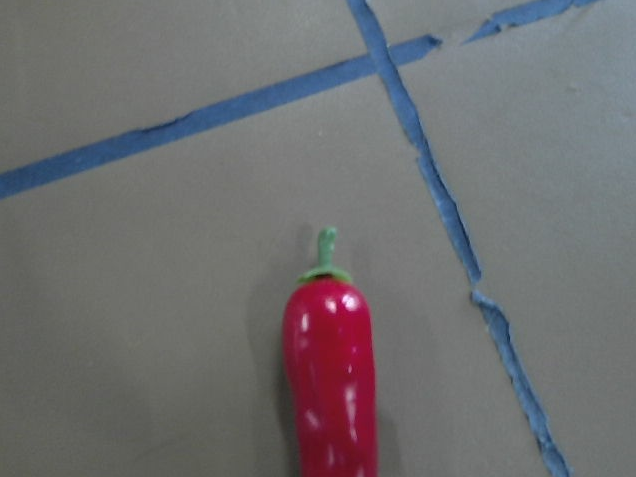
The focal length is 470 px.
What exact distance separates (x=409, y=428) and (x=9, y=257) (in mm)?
169

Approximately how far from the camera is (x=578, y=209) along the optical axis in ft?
0.678

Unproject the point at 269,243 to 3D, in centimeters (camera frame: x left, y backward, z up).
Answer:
(2.0, -19.0, -0.2)

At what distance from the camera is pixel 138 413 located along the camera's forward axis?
0.572ft

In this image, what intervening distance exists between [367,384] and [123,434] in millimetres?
93

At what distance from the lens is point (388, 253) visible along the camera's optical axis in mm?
194

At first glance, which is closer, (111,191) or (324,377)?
(324,377)

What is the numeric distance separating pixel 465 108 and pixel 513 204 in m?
0.048

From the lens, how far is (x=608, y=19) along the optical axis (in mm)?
225

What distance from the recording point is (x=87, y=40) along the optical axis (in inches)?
7.79

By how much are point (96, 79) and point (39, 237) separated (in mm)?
69

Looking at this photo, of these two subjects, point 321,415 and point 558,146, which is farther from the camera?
point 558,146

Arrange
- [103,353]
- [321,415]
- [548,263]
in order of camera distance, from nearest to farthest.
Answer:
[321,415] < [103,353] < [548,263]

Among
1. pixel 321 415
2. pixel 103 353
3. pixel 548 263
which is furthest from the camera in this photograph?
pixel 548 263

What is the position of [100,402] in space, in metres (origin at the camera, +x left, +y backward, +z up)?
(0.081, -0.174, -0.061)

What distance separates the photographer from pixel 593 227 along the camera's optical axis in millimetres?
206

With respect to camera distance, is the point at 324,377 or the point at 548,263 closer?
the point at 324,377

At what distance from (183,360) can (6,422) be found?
0.218 feet

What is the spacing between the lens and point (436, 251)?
7.74 inches

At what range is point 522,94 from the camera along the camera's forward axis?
214 millimetres

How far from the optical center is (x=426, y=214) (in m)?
0.199

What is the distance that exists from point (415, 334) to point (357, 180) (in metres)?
0.069

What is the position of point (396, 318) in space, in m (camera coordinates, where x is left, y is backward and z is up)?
(-0.032, -0.190, -0.033)
